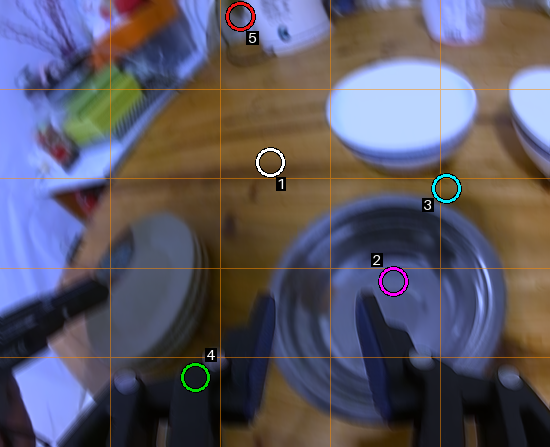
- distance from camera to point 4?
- approx. 0.071m
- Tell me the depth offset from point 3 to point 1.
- approx. 0.104m
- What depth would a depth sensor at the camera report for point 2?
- approx. 0.177m
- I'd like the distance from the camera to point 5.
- approx. 0.643m
